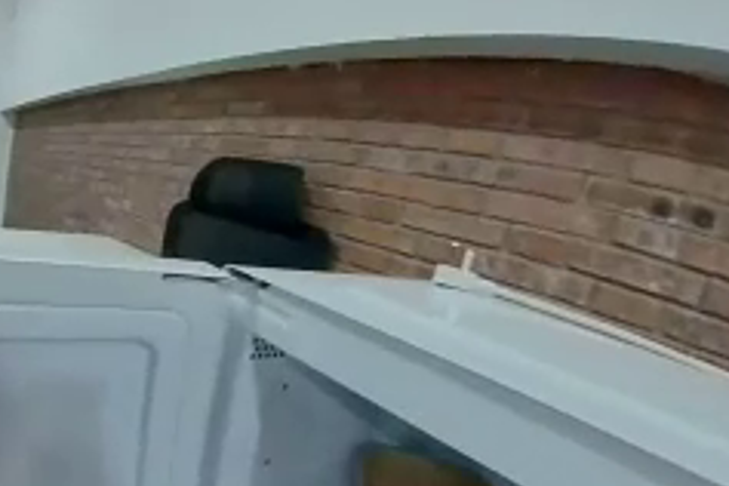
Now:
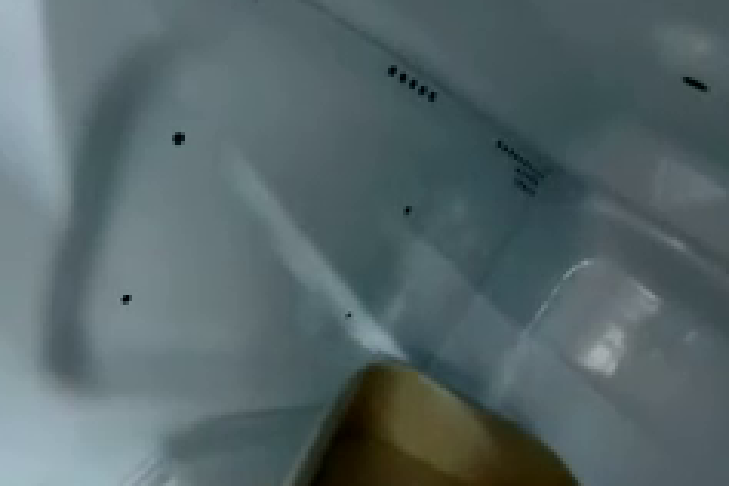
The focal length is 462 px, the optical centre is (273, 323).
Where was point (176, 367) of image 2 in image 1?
out of view
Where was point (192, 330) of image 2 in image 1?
[299, 474]
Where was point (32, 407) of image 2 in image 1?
out of view
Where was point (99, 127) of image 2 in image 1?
[267, 405]
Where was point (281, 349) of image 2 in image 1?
[341, 470]
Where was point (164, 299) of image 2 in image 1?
[287, 463]
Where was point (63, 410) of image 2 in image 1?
out of view
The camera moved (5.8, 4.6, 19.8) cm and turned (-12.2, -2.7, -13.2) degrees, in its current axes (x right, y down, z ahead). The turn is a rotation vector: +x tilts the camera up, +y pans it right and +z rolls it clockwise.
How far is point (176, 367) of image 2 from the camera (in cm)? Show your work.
Match in image 1: out of view, so can't triangulate
Depth by eye ≈ 20.7 cm
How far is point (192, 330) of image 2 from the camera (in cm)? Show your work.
Match in image 1: (299, 474)
Lens distortion: small
Corrected for the turn = (299, 474) rotated by (12.2, 2.7, 13.2) degrees = (296, 376)
Disparity in x = 296 - 192 = 104 px
Pixels from centre = 296 - 273 = 23 px
Depth = (focal length · move right - pixels from centre · move ahead) / disparity = (462 · 5.8 - 23 · 19.8) / 104 = (2679.6 - 455.4) / 104 = 2224.2 / 104 = 21.4 cm
